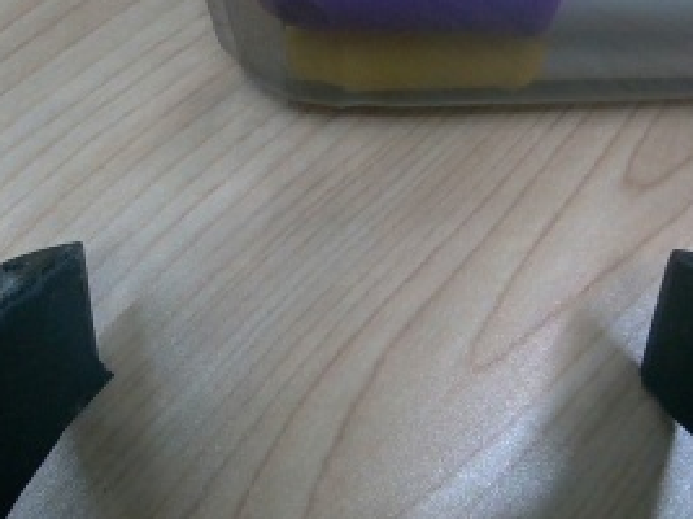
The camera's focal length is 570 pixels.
Q1. Depth to the surface at (655, 94), please.
(A) 8.5 centimeters
(B) 12.0 centimeters
A1. (B) 12.0 centimeters

Q2. Depth to the surface at (227, 486), please.
(A) 9.0 centimeters
(B) 5.0 centimeters
A2. (A) 9.0 centimeters

Q3. Depth to the surface at (606, 141), please.
(A) 12.1 centimeters
(B) 24.9 centimeters
(C) 2.9 centimeters
(D) 5.9 centimeters
A3. (A) 12.1 centimeters

Q4. Depth to the surface at (333, 169), please.
(A) 16.3 centimeters
(B) 11.4 centimeters
(C) 8.0 centimeters
A4. (B) 11.4 centimeters

Q5. Depth to the surface at (263, 424), please.
(A) 9.4 centimeters
(B) 13.5 centimeters
A5. (A) 9.4 centimeters

